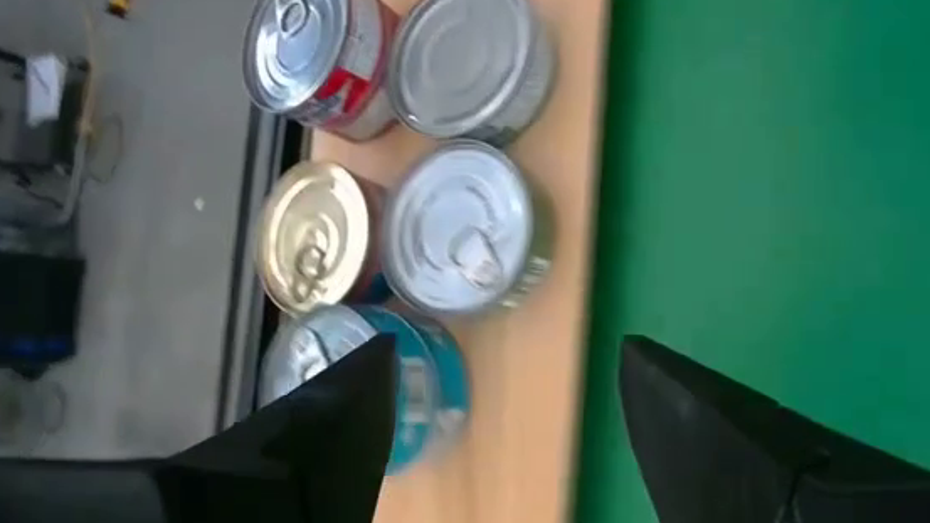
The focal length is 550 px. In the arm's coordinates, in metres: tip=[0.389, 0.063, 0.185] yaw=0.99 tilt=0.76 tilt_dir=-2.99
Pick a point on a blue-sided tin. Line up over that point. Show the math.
Blue-sided tin: pixel (424, 377)
Going straight down, the gripper lands at: (684, 372)
Offset right in the picture: about -0.098 m
Offset up in the picture: about -0.002 m
Picture right, in the arm's axes = (cos(yaw), sin(yaw)) = (cos(0.99), sin(0.99)) = (0.549, 0.836)
Picture up, in the arm's axes = (-sin(yaw), cos(yaw)) = (-0.836, 0.549)
Move = offset right * picture right + offset up * picture up = -0.098 * (0.549, 0.836) + (-0.002) * (-0.836, 0.549) = (-0.052, -0.083) m
Target = tip + move = (0.389, 0.063) + (-0.052, -0.083) = (0.337, -0.020) m
Length of the move = sqrt((-0.052)^2 + (-0.083)^2) = 0.098 m
Lined up before moving (within 0.02 m)? 0.098 >= 0.02, so no
